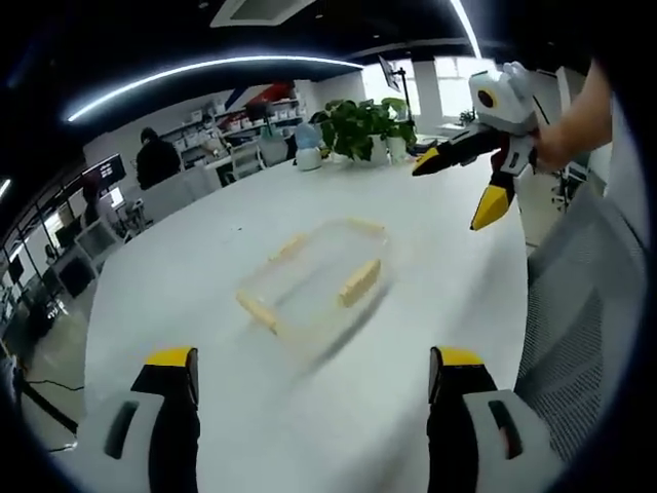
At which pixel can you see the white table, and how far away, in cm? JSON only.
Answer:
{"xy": [205, 257], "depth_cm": 44.2}

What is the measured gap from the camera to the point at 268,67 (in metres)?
3.540

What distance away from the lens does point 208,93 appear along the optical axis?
3.488 meters

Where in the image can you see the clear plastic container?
(314, 277)

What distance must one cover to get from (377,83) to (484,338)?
6.017 meters

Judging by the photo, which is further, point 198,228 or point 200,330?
point 198,228

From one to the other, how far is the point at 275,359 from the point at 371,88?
612.2cm

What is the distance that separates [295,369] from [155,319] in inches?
11.30

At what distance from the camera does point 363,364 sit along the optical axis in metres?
0.196

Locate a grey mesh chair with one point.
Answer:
[584, 307]

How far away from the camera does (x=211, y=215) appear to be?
69.0 cm

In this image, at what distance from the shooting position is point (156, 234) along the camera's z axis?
698 mm

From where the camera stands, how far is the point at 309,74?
4.387 m

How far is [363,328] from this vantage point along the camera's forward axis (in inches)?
9.20

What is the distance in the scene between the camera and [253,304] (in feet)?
0.656

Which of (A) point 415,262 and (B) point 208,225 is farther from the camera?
(B) point 208,225

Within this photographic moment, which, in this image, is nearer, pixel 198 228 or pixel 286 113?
pixel 198 228

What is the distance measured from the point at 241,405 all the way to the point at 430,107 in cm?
553.6

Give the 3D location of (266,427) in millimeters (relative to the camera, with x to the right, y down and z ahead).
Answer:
(-55, 169, 148)

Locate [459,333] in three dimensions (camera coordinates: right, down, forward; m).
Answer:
(0.149, 0.094, 0.195)
